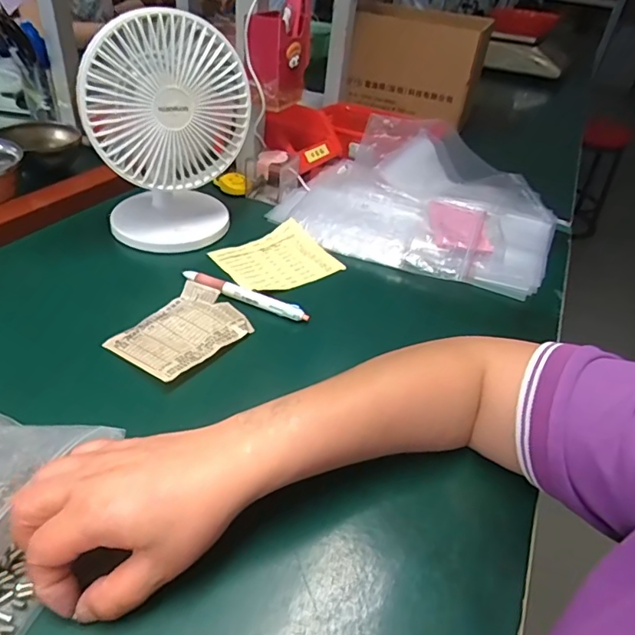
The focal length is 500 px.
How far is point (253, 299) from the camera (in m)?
0.492
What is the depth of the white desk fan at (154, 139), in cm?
52.8
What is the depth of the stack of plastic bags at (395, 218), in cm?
67.6
